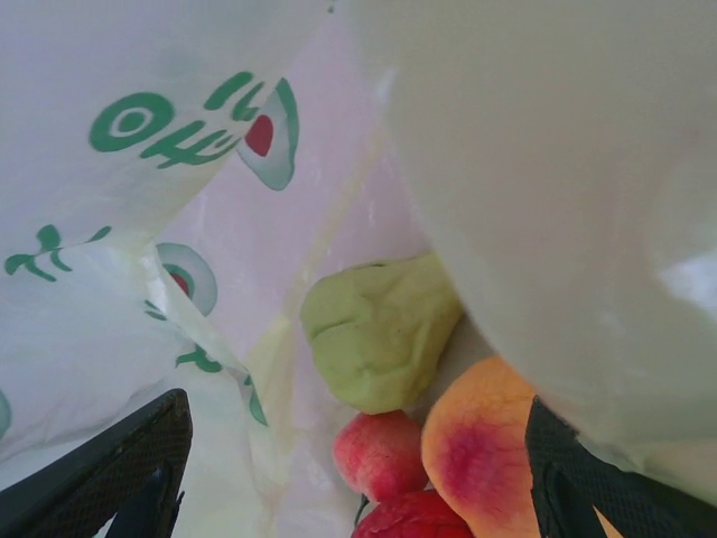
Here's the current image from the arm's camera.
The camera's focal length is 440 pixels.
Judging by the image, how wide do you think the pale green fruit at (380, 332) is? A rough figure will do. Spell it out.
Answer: Seven centimetres
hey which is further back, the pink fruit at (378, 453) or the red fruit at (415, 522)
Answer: The pink fruit
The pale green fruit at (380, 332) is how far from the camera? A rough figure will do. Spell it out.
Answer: Eighteen centimetres
